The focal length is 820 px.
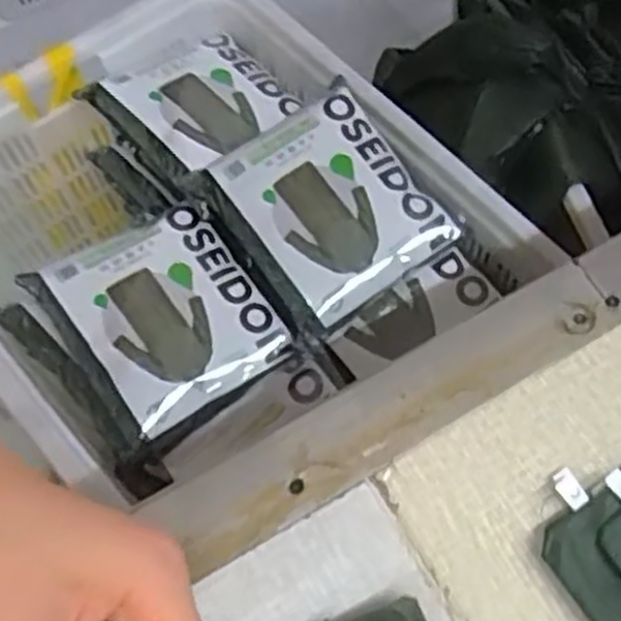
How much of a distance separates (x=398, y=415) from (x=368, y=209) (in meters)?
0.60

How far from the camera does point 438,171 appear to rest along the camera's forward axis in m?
1.04

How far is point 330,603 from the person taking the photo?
39.2 cm

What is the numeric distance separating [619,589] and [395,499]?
0.12m

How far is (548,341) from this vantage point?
45.2 centimetres

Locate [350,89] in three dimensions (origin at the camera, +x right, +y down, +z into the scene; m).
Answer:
(0.054, -0.288, 1.071)

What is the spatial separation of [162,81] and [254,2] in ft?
0.55

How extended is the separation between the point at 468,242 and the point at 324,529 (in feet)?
2.28

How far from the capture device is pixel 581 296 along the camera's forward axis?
1.509ft

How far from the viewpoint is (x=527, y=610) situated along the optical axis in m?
0.38

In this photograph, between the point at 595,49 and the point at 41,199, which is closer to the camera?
the point at 595,49

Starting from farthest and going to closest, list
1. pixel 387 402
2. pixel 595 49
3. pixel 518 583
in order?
pixel 595 49, pixel 387 402, pixel 518 583

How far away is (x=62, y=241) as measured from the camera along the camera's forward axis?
4.333 feet

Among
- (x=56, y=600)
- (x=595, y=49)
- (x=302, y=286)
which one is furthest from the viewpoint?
(x=595, y=49)

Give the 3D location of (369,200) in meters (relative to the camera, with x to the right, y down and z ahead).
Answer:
(0.074, -0.135, 1.012)

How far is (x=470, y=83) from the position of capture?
1092 mm

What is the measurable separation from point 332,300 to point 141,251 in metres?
0.24

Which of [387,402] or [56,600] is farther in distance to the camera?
[387,402]

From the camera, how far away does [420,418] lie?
1.416 feet

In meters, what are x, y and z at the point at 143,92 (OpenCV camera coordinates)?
(-0.218, -0.288, 1.122)

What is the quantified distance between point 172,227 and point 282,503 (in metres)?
0.69

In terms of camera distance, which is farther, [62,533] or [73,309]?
[73,309]

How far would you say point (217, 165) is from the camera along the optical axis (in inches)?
41.13
